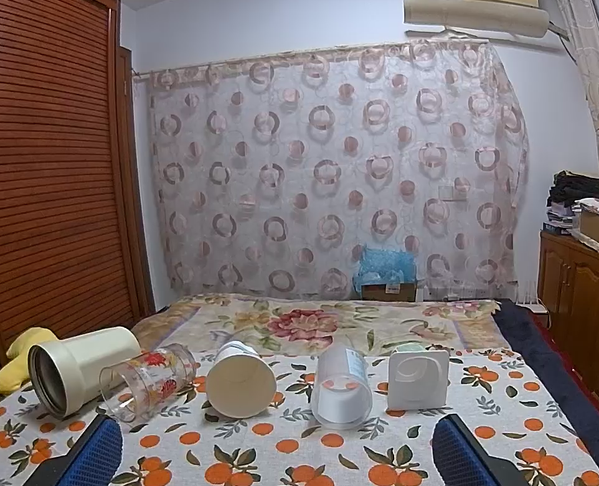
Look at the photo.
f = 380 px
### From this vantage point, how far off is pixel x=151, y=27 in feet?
7.6 ft

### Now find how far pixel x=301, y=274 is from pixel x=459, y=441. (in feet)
7.4 ft

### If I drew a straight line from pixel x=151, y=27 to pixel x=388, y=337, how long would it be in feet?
8.5 ft

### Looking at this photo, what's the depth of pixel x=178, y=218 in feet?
8.0 ft

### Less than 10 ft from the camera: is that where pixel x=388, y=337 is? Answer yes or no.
Yes

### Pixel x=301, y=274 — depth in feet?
7.7 ft

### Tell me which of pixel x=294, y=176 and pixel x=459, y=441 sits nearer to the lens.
Pixel x=459, y=441

